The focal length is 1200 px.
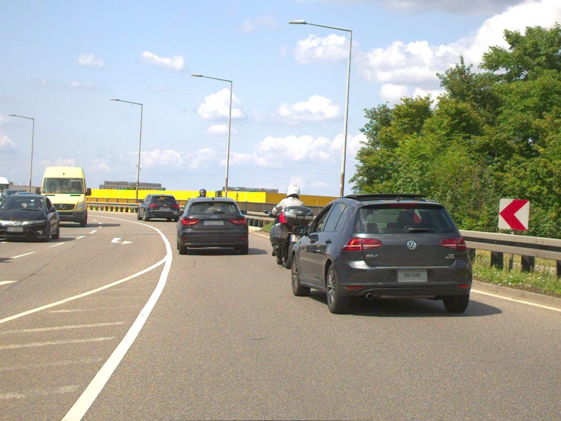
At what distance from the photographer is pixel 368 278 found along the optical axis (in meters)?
13.9

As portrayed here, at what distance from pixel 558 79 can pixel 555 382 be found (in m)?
37.1

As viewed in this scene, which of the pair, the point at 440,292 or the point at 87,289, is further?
the point at 87,289

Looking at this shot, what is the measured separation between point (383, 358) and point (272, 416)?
314cm

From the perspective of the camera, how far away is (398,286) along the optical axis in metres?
13.8

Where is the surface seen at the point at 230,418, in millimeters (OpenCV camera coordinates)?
(-341, 1400, 8129)

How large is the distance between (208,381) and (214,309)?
5876mm

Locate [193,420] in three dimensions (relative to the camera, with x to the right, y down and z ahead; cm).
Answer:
(-59, 141, 814)

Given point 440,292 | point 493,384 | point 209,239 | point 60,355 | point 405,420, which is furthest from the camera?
point 209,239

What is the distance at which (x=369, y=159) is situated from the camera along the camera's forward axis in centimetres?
5005

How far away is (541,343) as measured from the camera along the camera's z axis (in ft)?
40.6

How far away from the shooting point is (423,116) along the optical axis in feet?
158

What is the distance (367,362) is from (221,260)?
16064 mm

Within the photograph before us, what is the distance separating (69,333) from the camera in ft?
41.9

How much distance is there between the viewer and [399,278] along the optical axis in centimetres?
1382

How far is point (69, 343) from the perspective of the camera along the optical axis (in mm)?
11973

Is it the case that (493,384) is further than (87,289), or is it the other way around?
(87,289)

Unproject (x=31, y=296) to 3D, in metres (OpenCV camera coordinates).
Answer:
(-3.59, 1.24, 17.33)

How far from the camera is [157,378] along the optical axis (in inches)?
388

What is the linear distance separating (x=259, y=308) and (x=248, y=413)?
7564 mm

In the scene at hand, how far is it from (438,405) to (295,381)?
54.0 inches

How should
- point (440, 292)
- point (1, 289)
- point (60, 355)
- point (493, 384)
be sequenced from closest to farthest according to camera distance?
1. point (493, 384)
2. point (60, 355)
3. point (440, 292)
4. point (1, 289)

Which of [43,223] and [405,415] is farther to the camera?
[43,223]
